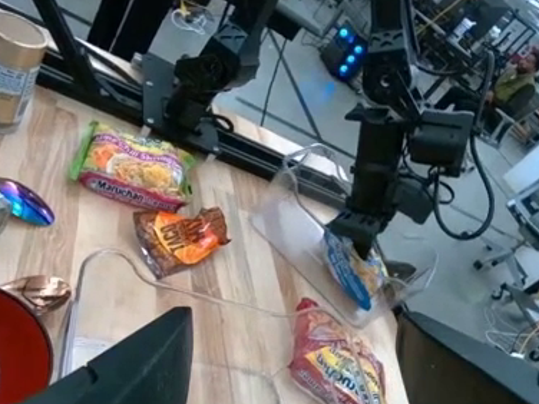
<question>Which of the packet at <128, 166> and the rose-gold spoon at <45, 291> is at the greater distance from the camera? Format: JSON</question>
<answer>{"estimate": "packet"}</answer>
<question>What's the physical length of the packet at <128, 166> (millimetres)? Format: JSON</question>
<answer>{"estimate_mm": 134}</answer>
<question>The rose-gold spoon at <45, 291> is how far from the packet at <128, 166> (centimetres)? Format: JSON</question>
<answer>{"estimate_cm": 20.6}</answer>
